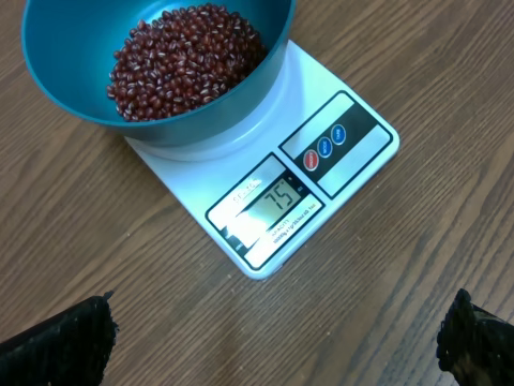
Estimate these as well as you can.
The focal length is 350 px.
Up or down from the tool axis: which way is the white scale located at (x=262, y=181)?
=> down
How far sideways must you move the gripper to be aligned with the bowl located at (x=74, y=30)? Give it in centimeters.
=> left: 14
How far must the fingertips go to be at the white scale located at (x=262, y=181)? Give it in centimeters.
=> 16
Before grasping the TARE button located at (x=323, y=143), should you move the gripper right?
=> yep
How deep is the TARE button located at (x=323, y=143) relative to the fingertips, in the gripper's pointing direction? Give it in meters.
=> 0.18
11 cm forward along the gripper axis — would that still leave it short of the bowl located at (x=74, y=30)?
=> yep
